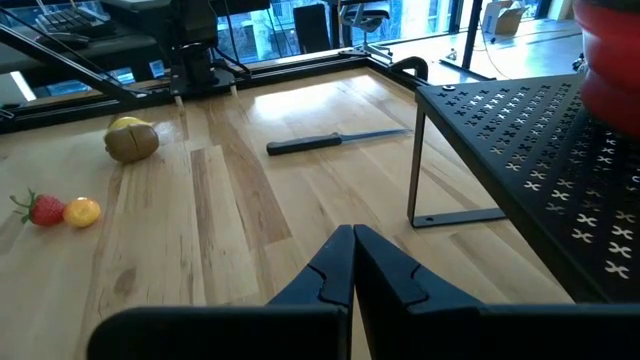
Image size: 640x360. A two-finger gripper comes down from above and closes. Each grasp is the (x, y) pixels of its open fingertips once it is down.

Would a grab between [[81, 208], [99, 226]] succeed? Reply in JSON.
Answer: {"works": true}

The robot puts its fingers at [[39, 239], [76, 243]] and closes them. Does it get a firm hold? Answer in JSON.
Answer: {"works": false, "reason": "misses"}

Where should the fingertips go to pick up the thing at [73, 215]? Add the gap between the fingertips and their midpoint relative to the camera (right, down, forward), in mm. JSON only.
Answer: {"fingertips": [[58, 231], [112, 206]], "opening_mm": 53, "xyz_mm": [-262, 42, 350]}

